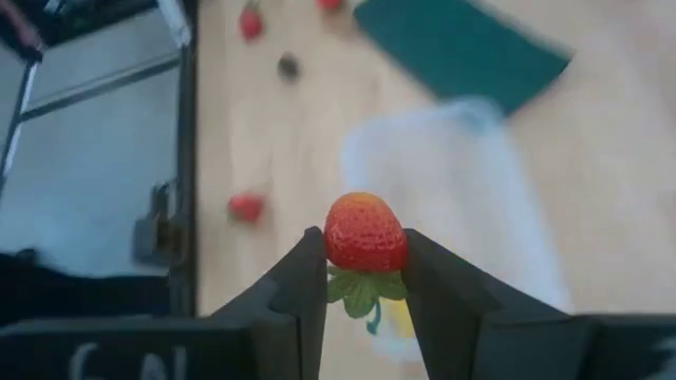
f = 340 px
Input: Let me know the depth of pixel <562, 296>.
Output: 0.267 m.
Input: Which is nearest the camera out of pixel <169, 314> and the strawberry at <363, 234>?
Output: The strawberry at <363, 234>.
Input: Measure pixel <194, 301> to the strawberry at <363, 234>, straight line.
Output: 0.308 m.
